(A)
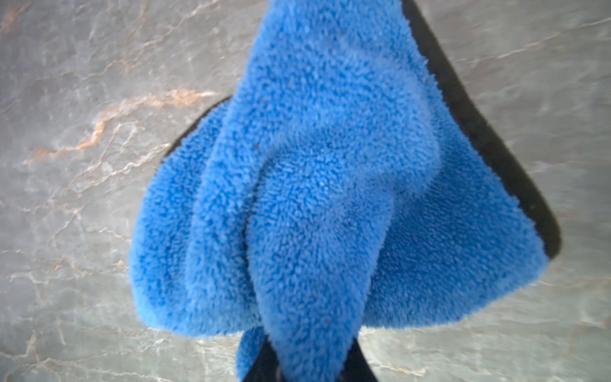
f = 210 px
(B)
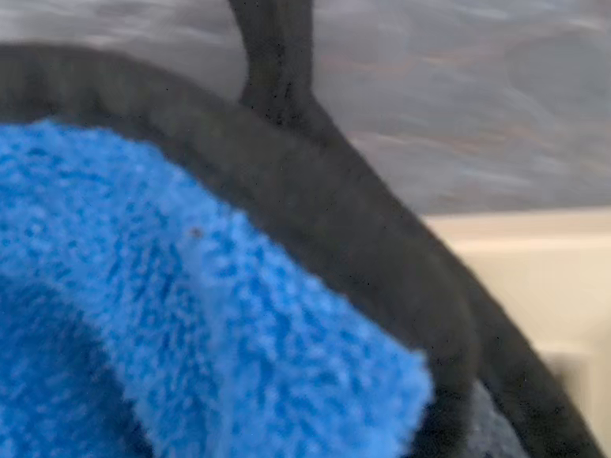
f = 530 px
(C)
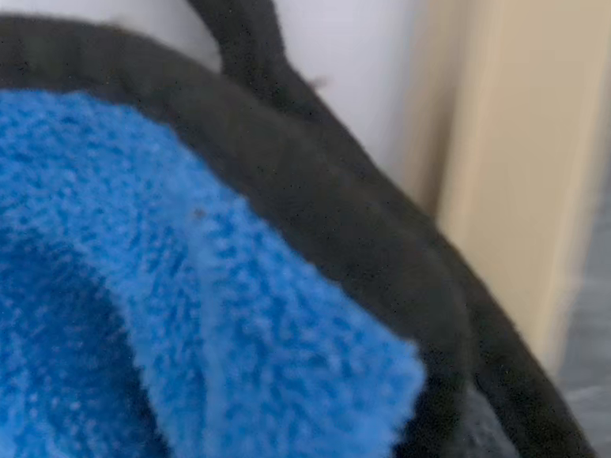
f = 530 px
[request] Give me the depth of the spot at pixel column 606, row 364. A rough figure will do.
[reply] 0.10 m
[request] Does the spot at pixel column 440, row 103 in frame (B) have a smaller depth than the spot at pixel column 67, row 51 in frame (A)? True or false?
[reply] True
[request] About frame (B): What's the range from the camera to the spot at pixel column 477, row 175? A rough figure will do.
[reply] 0.11 m
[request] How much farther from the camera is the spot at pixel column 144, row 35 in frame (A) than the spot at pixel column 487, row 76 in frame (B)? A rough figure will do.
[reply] 0.04 m
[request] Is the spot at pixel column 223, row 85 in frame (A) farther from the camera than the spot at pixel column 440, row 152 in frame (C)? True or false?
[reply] True
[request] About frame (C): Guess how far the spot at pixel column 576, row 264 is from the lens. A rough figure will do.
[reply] 0.10 m
